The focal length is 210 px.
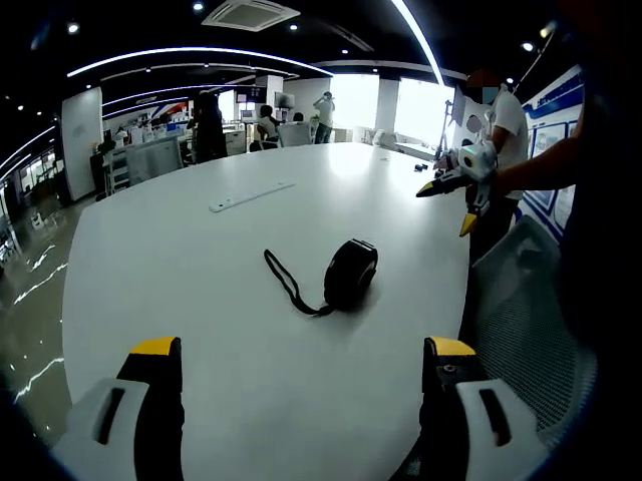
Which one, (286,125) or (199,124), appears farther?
(199,124)

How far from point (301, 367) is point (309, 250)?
0.735ft

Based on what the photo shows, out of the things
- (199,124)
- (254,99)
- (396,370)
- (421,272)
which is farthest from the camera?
(254,99)

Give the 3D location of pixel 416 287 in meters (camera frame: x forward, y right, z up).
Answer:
(0.328, 0.182, -0.072)

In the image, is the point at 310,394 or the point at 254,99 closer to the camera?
the point at 310,394

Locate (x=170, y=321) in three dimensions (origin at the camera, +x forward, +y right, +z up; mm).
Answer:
(232, -196, -105)

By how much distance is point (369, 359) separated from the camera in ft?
0.723

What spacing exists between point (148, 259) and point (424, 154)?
4024mm

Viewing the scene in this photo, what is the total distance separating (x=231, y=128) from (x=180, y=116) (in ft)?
9.377

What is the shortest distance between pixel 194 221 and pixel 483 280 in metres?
0.659

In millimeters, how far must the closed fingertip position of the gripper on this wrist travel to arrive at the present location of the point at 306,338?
140

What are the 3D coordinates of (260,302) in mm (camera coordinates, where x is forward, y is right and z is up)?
(283, -71, -80)

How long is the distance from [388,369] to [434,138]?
5.637 metres

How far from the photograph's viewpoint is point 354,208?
565mm

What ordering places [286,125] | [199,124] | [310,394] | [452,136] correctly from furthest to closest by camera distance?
1. [452,136]
2. [199,124]
3. [286,125]
4. [310,394]

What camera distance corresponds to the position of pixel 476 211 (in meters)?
0.296

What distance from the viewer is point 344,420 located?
15.8 cm

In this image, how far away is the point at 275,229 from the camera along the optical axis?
444 millimetres

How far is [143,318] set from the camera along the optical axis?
0.223 metres

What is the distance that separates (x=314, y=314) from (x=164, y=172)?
62.61 inches

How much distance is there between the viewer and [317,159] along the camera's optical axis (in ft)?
3.481

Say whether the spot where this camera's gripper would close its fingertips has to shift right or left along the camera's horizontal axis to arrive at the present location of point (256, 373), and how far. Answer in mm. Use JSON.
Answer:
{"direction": "left", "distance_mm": 64}

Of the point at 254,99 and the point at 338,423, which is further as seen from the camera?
the point at 254,99

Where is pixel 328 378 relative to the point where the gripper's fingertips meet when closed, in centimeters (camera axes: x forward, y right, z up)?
(8.4, 1.6, -8.9)

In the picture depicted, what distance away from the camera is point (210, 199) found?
1.826 feet

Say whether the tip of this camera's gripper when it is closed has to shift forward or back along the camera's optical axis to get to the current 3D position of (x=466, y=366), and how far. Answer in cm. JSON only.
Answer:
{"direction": "back", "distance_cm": 5.2}

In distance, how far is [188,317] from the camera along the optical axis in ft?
0.799
